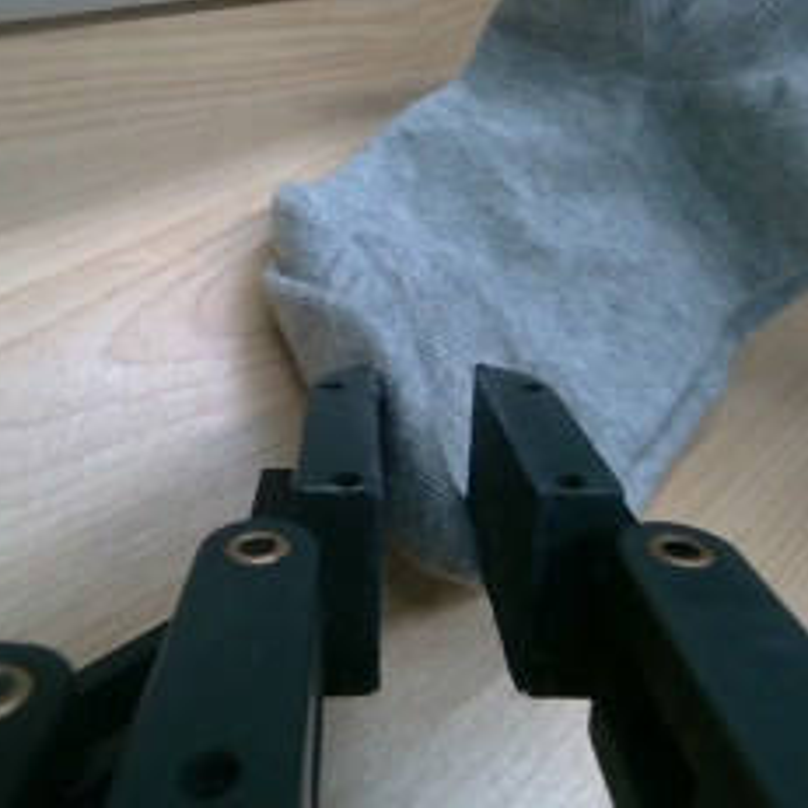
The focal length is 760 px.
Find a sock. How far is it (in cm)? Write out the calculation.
Position in the image: (624, 215)
Endpoints: (470, 68), (736, 346)
Size in the image = √((736 − 470)² + (346 − 68)²) = 385 px
Real size ≈ 8.1 cm
Distance from the camera = focal length × real size ÷ size in the image = 760 × 8.1 ÷ 385 = 16.0 cm
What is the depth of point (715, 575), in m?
0.063
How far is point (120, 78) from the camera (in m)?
0.147
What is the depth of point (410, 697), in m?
0.104
